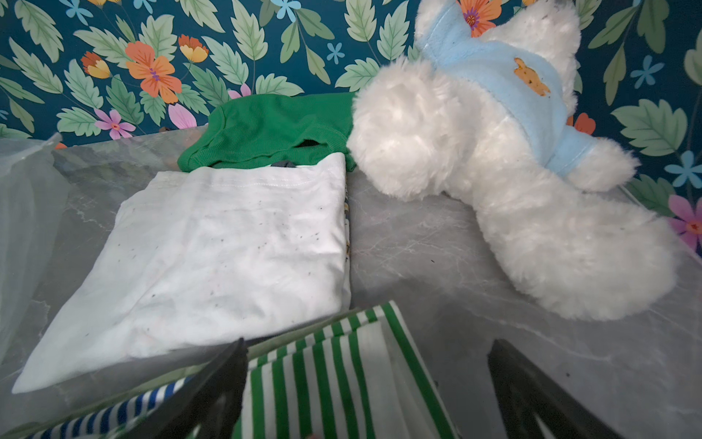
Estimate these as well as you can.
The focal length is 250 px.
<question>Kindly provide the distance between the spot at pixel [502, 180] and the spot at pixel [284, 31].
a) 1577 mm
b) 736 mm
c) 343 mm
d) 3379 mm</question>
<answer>c</answer>
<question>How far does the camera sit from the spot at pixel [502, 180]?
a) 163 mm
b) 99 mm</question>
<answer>a</answer>
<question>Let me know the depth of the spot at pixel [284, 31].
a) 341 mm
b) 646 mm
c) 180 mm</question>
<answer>a</answer>
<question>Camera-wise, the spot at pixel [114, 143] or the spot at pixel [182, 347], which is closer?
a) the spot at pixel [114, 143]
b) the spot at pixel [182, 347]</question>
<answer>b</answer>
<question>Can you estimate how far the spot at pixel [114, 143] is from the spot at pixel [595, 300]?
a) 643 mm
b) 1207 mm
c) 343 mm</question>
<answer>a</answer>
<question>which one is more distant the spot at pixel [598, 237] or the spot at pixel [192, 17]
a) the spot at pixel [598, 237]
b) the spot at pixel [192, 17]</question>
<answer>b</answer>
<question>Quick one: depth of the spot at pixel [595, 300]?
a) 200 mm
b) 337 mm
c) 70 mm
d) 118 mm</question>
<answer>d</answer>
